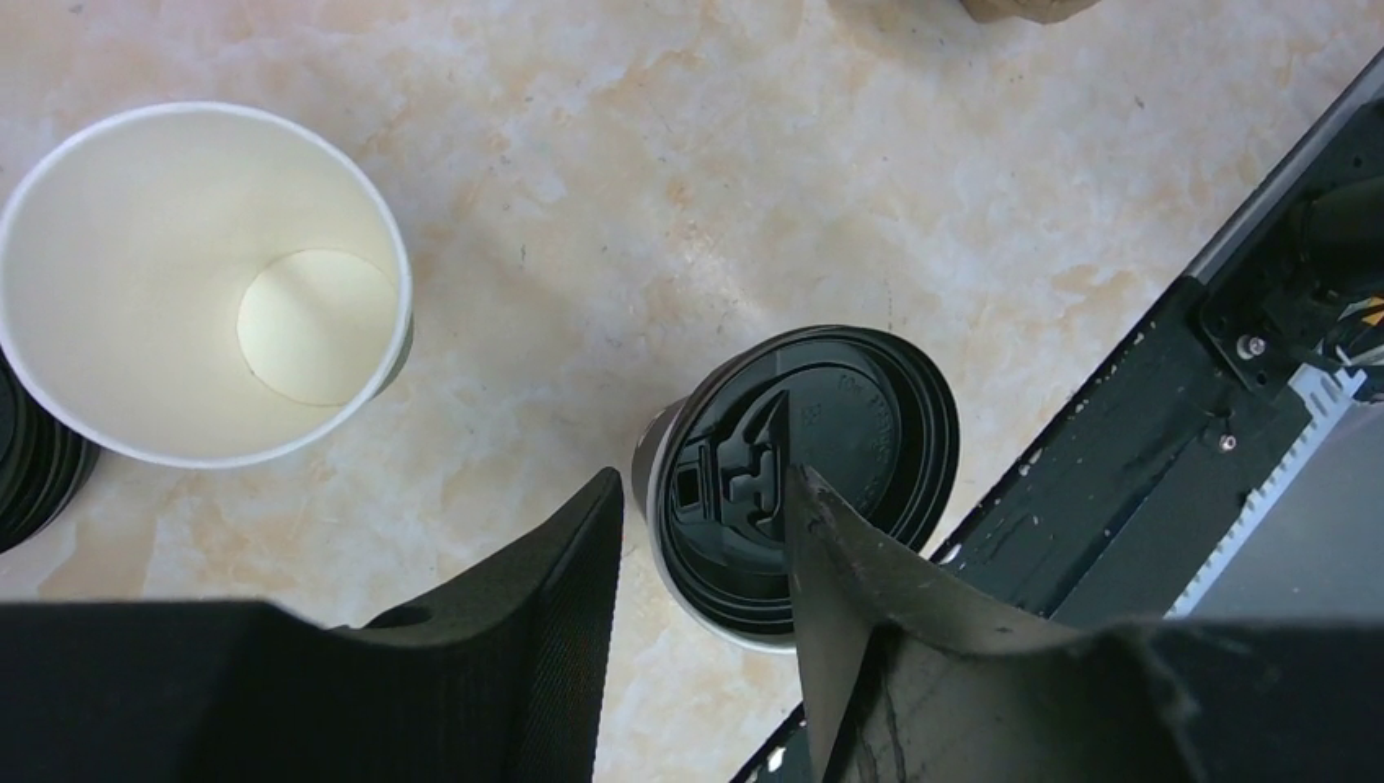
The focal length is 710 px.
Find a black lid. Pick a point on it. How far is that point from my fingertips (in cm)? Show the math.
Where the fingertips would meet: at (703, 483), depth ≈ 14.9 cm
Black lid: at (828, 400), depth ≈ 19.9 cm
Forward = object depth − fingertip depth = 19.9 − 14.9 = 5.0 cm
Right of the fingertips ≈ 3.5 cm
Down from the fingertips ≈ -1.7 cm
Straight-line distance = √(forward² + right² + down²) = √(5.0² + 3.5² + (-1.7)²) = 6.3 cm
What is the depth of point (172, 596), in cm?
25.9
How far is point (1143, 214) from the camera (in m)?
0.378
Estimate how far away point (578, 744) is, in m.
0.095
